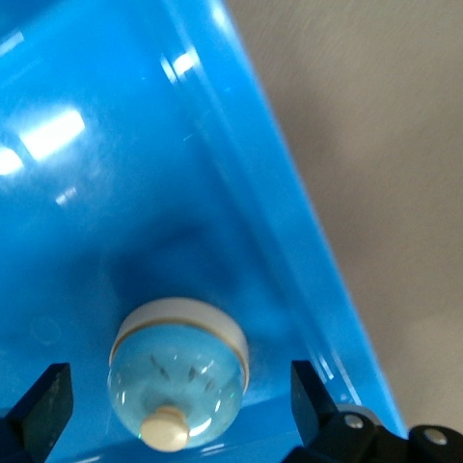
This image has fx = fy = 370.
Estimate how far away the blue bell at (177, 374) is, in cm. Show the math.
True size ≈ 6.0 cm
Opposite edges: (108, 374), (249, 374)
Apparent size = 249 − 108 = 141 px
Distance from the camera = focal length × true size / apparent size = 370 × 6.0 / 141 = 15.7 cm
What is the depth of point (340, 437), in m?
0.097
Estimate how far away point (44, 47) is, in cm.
13.0
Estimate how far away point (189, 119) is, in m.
0.133
